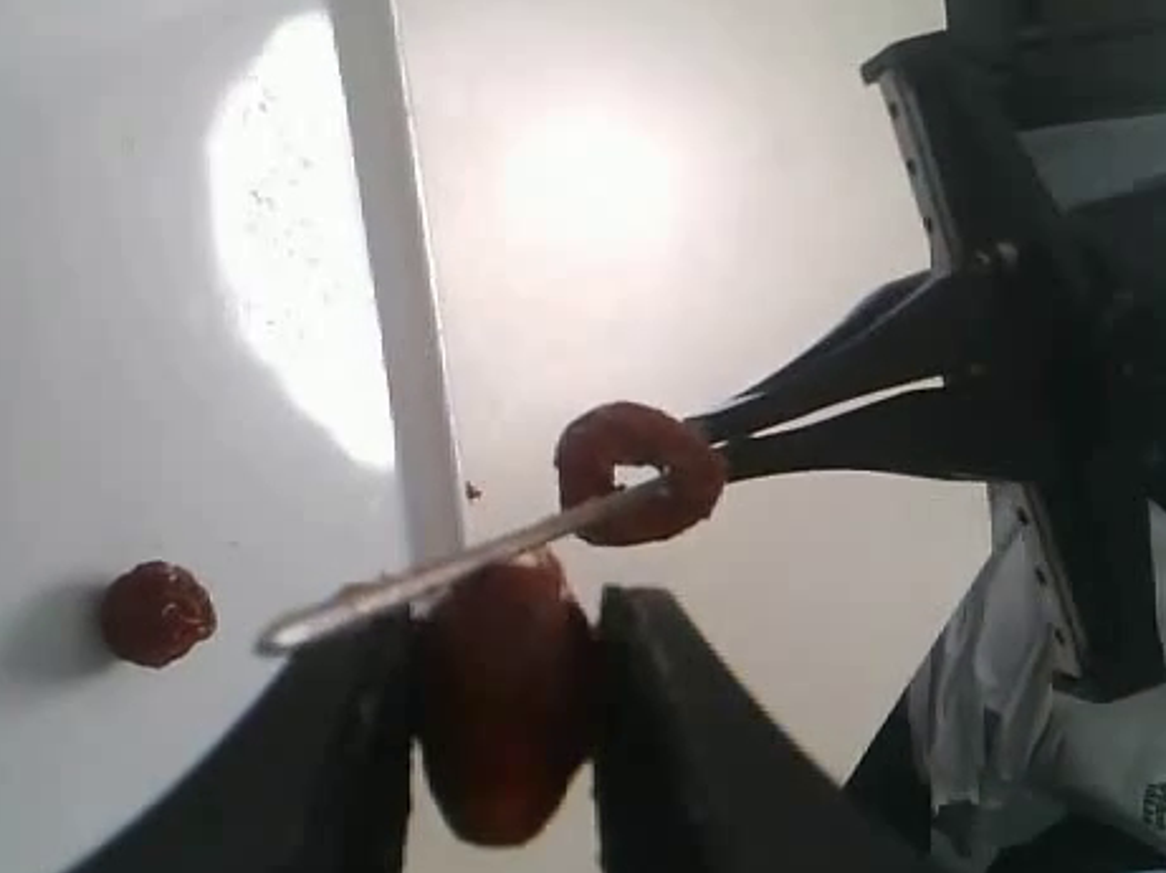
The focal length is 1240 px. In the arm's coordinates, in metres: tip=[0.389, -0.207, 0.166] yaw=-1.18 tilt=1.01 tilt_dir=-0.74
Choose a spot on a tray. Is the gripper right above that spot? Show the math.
Tray: pixel (59, 110)
Going straight down, the gripper lands at: (518, 676)
Error right in the image ≈ 0.080 m (measured parallel to the ground, though from here the point appears left of the landing spot)
Error up in the image ≈ 0.087 m
Image right, in the arm's axes = (cos(yaw), sin(yaw)) = (cos(-1.18), sin(-1.18)) = (0.381, -0.925)
Image up, in the arm's axes = (-sin(yaw), cos(yaw)) = (0.925, 0.381)
Move = error right · image right + error up · image up = 0.080 · (0.381, -0.925) + 0.087 · (0.925, 0.381) = (0.111, -0.041) m
Target = tip + move = (0.389, -0.207) + (0.111, -0.041) = (0.500, -0.248) m
Length of the move = √(0.111² + (-0.041)²) = 0.118 m
Lined up (within 0.02 m)? 0.118 ≥ 0.02, so no
